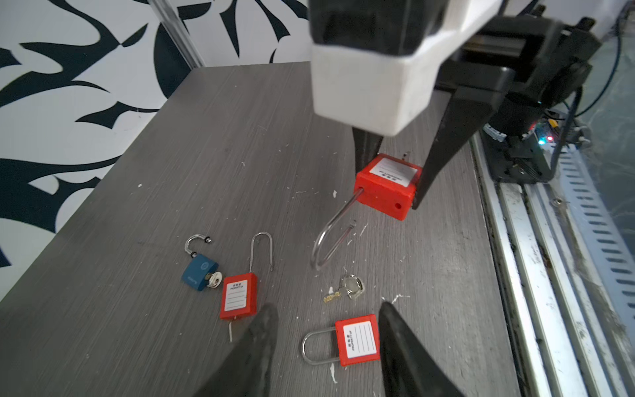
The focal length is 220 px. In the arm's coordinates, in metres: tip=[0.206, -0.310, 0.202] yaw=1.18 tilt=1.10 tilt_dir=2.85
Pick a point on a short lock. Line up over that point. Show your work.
Short lock: pixel (357, 338)
Where the gripper would land: (355, 343)
Offset right in the image: about 0.003 m
Offset up in the image: about 0.004 m
Image right, in the arm's axes = (cos(yaw), sin(yaw)) = (cos(1.18), sin(1.18)) = (0.381, 0.925)
Image up, in the arm's axes = (-sin(yaw), cos(yaw)) = (-0.925, 0.381)
Move = offset right * image right + offset up * image up = 0.003 * (0.381, 0.925) + 0.004 * (-0.925, 0.381) = (-0.003, 0.004) m
New position = tip + move = (0.206, -0.310) + (-0.003, 0.004) = (0.203, -0.306) m
Distance to move = sqrt((-0.003)^2 + 0.004^2) = 0.005 m
Already lined up (within 0.02 m)? 0.005 < 0.02, so yes
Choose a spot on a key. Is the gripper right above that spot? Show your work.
Key: pixel (351, 286)
Where the gripper would land: (355, 343)
Offset right in the image: about -0.001 m
Offset up in the image: about 0.057 m
Image right, in the arm's axes = (cos(yaw), sin(yaw)) = (cos(1.18), sin(1.18)) = (0.381, 0.925)
Image up, in the arm's axes = (-sin(yaw), cos(yaw)) = (-0.925, 0.381)
Move = offset right * image right + offset up * image up = -0.001 * (0.381, 0.925) + 0.057 * (-0.925, 0.381) = (-0.053, 0.021) m
New position = tip + move = (0.206, -0.310) + (-0.053, 0.021) = (0.153, -0.289) m
Distance to move = sqrt((-0.053)^2 + 0.021^2) = 0.057 m
Lined up (within 0.02 m)? 0.057 >= 0.02, so no
